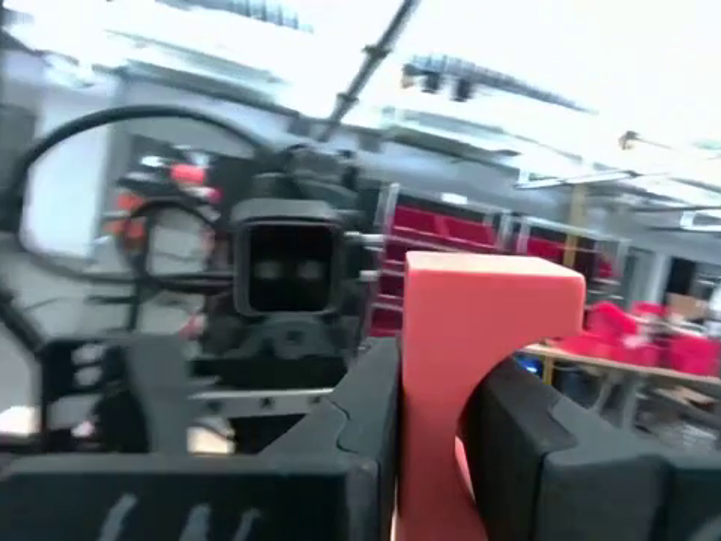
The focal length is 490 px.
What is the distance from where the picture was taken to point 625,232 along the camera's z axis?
15.463 feet

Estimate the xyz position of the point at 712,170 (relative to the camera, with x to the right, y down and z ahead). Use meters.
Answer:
(3.405, -0.965, 4.579)

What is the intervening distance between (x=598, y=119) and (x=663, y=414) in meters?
2.577

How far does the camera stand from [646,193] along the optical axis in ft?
15.450

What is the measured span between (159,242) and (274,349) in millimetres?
2355

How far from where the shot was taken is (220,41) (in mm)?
3761

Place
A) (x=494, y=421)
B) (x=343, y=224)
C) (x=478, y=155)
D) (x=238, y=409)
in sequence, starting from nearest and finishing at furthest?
(x=494, y=421)
(x=238, y=409)
(x=343, y=224)
(x=478, y=155)

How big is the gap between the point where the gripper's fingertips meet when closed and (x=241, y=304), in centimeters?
11.4

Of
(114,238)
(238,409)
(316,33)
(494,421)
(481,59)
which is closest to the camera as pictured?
(494,421)

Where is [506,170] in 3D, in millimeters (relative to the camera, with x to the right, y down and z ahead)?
(1447, -984, 4757)

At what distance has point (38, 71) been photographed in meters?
4.155

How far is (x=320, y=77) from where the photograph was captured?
3958mm

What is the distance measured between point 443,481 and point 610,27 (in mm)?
4127

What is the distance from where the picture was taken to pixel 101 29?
3858 millimetres

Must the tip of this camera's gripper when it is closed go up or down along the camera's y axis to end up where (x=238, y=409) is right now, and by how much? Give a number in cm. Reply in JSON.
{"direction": "down", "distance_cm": 3.5}

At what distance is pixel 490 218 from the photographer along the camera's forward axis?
14.832ft

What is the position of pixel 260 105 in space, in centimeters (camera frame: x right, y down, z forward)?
(-89.6, -148.1, 439.7)

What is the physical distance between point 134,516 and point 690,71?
15.224 feet

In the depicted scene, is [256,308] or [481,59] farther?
[481,59]

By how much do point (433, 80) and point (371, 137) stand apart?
2.602ft

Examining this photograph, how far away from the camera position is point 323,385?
0.654ft

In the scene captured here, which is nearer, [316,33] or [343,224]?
[343,224]

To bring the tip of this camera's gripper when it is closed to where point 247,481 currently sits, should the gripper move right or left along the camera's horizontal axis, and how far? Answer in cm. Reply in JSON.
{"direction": "left", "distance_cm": 2.1}

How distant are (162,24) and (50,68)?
4.145 ft

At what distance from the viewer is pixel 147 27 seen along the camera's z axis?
375.9 cm

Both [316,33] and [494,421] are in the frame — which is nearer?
[494,421]

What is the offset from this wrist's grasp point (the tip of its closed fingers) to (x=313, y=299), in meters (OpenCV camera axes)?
(-0.034, -0.006, 0.105)
